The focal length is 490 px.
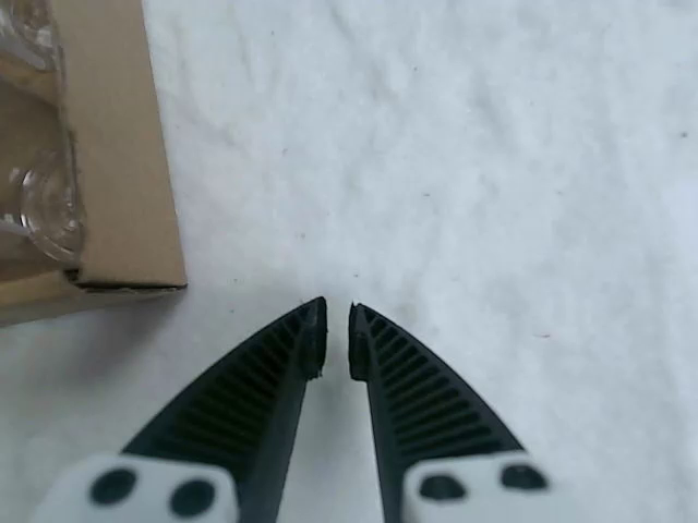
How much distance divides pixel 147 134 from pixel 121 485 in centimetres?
11.6

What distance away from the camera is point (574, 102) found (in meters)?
0.177

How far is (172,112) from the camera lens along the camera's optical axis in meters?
0.184

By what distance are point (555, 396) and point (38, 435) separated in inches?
7.01

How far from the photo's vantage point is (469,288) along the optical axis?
172 millimetres

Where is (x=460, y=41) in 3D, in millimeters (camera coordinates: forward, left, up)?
(181, -38, 81)

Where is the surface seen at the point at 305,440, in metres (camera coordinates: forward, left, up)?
(0.168, 0.018, -0.061)

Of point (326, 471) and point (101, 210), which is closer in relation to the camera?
point (101, 210)

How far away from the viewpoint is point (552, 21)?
0.591 ft

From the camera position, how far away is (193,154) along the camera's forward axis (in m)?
0.179

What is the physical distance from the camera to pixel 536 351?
16.9 centimetres

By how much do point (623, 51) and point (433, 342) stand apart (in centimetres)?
12.5

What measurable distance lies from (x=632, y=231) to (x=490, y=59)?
0.079m

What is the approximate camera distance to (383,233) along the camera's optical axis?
0.174 m

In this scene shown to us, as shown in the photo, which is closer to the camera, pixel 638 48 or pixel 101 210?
pixel 101 210

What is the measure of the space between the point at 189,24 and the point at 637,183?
0.172m

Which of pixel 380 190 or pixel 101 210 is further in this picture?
pixel 380 190

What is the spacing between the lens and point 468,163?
17.6cm

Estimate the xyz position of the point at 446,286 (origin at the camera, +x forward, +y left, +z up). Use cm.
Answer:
(17.2, -3.1, -0.8)

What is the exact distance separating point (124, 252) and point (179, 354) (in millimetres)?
56

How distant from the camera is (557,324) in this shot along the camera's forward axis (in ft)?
0.556
